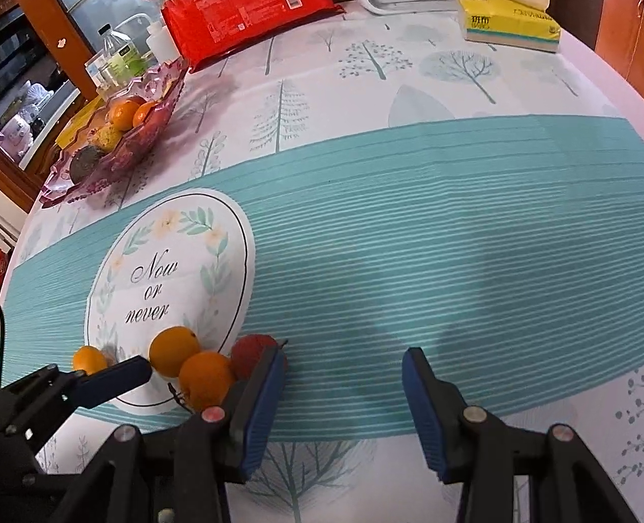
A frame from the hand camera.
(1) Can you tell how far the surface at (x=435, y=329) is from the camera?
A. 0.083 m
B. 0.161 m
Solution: B. 0.161 m
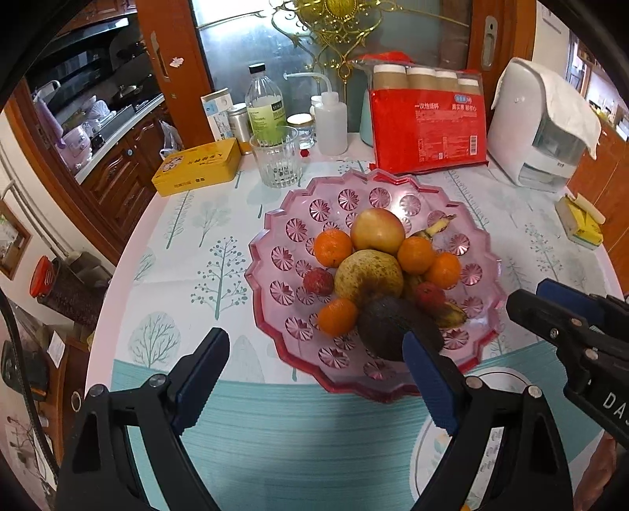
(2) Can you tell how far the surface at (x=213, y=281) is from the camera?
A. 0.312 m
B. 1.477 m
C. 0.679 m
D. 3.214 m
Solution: A. 0.312 m
